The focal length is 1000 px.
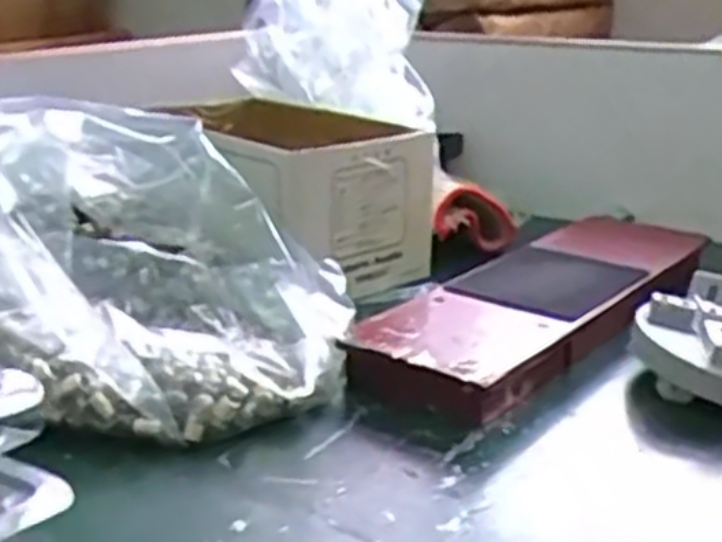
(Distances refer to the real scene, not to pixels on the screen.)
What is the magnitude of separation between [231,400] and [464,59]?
43.1 centimetres

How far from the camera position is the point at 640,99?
905mm

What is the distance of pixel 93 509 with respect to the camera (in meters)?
0.366

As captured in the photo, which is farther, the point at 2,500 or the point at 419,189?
the point at 419,189

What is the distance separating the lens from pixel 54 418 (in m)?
0.423

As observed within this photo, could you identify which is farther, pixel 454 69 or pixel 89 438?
pixel 454 69

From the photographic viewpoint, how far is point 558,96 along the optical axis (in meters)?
0.862

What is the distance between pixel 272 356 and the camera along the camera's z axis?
43.3 cm

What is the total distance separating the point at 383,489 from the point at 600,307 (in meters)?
0.184

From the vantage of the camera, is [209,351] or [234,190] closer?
[209,351]

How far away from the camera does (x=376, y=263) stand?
60.3 centimetres

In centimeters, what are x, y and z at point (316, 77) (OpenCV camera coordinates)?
(-3.1, -13.7, 70.7)

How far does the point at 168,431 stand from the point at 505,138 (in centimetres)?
50.6

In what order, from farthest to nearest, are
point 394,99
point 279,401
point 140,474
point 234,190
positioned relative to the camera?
point 394,99, point 234,190, point 279,401, point 140,474

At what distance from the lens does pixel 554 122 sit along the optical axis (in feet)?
2.853

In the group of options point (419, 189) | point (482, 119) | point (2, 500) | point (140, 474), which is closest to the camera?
point (2, 500)

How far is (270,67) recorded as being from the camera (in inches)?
30.19

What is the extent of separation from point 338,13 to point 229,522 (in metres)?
0.429

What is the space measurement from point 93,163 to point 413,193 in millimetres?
191

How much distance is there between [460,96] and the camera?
0.787 m

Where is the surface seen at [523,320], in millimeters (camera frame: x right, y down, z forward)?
(80, 25, 499)

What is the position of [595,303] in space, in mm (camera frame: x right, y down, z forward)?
(122, 17, 523)

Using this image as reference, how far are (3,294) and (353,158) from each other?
0.215 m
